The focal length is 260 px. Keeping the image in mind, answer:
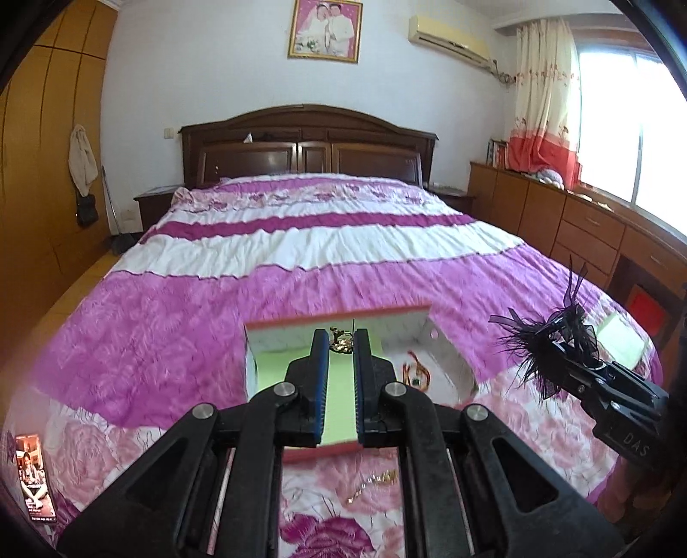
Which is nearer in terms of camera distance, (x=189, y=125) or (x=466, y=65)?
(x=189, y=125)

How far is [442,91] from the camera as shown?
70.09 inches

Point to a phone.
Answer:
(36, 481)

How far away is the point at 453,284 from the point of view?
1.914ft

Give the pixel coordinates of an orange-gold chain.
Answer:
(414, 372)

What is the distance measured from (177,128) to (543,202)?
276.3cm

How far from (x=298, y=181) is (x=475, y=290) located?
1.243 meters

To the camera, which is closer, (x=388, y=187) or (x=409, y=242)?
(x=409, y=242)

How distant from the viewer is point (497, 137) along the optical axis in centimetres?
206.3

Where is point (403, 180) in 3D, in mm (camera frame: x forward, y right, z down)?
(1965, 510, -749)

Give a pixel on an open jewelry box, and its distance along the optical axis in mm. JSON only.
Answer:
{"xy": [446, 347], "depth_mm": 358}

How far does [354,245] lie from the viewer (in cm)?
77.5

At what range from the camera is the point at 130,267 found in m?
0.550

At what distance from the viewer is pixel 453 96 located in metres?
1.811

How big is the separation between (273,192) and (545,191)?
1.822 meters

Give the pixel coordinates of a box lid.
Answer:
(619, 338)

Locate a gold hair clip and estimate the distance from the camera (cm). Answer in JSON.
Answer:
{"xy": [388, 476], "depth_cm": 22.2}

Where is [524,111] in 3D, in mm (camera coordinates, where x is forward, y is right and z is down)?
(1495, 1575, -1380)

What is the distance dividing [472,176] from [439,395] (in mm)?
2412

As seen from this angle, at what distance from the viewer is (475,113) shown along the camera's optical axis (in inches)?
75.52

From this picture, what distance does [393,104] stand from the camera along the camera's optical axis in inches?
70.34

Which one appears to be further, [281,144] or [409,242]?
[281,144]
